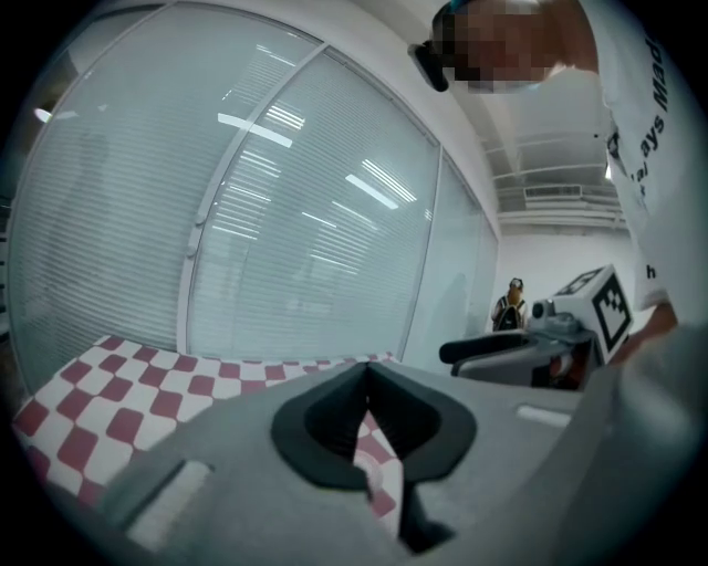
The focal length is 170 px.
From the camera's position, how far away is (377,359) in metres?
0.78

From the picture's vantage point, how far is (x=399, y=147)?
817 mm

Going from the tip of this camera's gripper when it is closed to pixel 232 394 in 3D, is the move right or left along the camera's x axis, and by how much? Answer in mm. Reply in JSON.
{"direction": "left", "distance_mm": 329}

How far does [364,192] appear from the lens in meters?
0.71

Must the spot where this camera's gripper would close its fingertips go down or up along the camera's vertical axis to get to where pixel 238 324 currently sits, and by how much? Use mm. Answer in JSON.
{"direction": "down", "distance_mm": 92}

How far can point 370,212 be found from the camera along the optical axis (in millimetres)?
744

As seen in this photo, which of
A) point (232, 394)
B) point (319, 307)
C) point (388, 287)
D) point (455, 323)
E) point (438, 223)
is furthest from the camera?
point (455, 323)

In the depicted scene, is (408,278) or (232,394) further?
(408,278)

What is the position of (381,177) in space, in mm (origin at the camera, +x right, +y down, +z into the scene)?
(102, -523, 759)

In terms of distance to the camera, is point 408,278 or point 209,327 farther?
point 408,278

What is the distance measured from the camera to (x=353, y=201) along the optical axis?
27.05 inches

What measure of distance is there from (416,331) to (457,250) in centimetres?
79.3

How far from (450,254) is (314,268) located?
1.09 meters

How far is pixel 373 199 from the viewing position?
746 millimetres

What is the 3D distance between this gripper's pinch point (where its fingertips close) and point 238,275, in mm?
542

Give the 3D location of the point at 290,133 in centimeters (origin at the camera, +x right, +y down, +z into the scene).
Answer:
(-26.9, -56.6, 48.4)

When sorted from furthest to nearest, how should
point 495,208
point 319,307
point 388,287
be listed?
point 495,208 > point 388,287 > point 319,307

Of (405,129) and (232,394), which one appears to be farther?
(405,129)

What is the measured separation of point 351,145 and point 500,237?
9.868 ft

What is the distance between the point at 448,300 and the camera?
4.214 feet

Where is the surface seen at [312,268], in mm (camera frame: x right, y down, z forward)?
(-184, -49, 619)

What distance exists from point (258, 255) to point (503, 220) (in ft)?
11.02

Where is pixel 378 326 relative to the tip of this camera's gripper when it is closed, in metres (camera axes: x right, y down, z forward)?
(0.086, 0.185, 0.735)

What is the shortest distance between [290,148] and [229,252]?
1.433 feet

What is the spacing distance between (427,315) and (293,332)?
88.8 centimetres

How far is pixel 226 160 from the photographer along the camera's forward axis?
0.37 metres

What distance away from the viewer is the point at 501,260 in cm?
233.9
